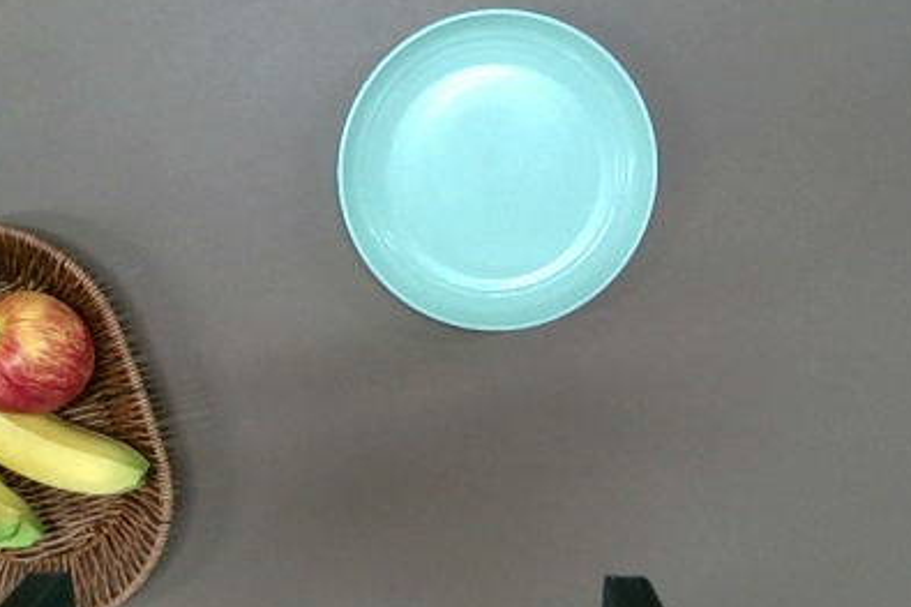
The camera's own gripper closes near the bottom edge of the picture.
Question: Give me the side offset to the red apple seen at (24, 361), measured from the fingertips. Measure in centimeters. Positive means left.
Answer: 20.9

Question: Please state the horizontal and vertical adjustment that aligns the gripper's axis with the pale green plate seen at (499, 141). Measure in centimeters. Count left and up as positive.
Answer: -7.5, 9.9

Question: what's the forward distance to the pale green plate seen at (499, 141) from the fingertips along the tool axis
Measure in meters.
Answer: 0.416

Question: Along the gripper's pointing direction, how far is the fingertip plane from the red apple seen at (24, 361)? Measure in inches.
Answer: 14.0

